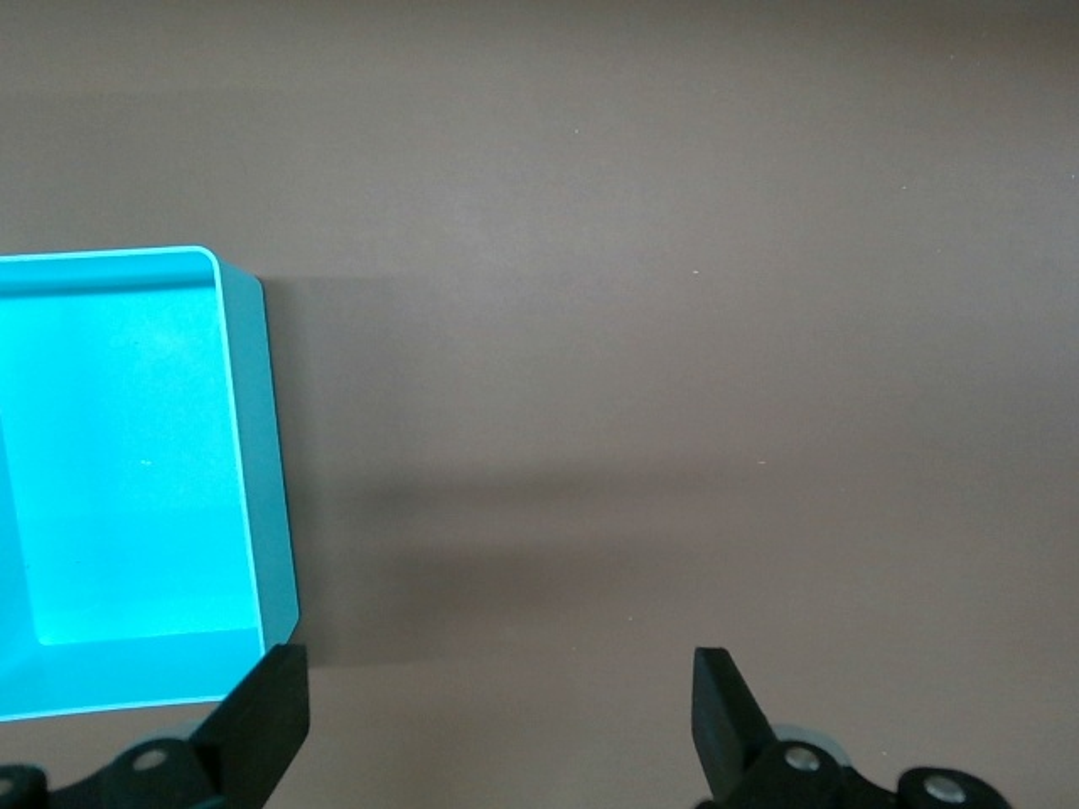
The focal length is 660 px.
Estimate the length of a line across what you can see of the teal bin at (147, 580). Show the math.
True size ≈ 32.6 cm
Edges: (126, 250), (151, 704)
Apparent size = √((151 − 126)² + (704 − 250)²) = 455 px
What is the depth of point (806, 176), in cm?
54.7
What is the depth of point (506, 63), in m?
0.523
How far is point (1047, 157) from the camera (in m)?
0.556
